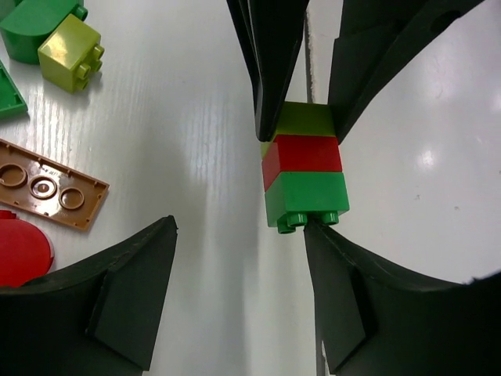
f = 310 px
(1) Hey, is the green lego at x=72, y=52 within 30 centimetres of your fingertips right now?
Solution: Yes
